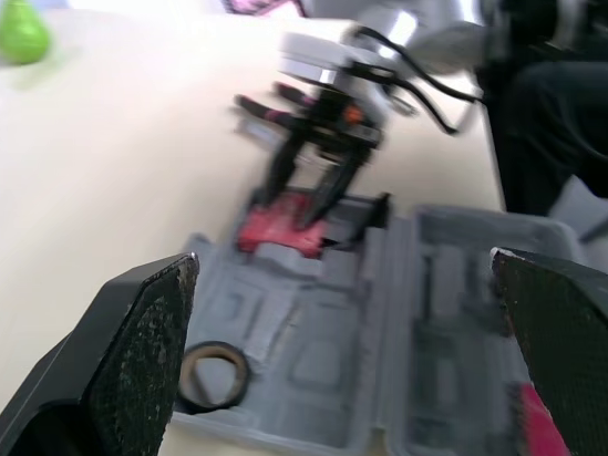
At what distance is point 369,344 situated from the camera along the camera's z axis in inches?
9.30

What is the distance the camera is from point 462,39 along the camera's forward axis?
0.316 meters

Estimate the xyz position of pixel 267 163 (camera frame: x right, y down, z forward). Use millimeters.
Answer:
(-33, -59, 396)

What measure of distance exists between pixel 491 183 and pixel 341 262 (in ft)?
0.526

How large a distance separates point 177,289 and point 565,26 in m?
0.328

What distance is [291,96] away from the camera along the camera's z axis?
1.584 feet

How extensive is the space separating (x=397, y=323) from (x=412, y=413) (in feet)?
0.163

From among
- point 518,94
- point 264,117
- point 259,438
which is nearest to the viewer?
point 259,438

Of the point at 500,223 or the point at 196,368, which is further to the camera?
the point at 500,223

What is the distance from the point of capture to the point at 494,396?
22.0 centimetres

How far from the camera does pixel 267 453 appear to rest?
0.211 metres

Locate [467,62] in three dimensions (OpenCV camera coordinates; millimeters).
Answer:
(127, -129, 334)

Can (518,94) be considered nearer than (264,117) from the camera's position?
No

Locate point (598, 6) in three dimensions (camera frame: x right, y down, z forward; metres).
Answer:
(0.197, -0.148, 0.285)

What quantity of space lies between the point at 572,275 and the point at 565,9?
296mm

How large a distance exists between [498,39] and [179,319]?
32.3 cm

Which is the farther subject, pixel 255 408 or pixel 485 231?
pixel 485 231

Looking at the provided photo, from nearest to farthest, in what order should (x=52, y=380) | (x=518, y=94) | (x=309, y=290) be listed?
(x=52, y=380) → (x=309, y=290) → (x=518, y=94)

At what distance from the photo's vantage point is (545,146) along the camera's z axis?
0.815m

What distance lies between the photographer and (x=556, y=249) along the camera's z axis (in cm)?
29.0

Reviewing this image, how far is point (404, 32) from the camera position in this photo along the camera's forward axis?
1.053 feet

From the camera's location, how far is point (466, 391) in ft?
0.732

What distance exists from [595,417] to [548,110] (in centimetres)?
86.4
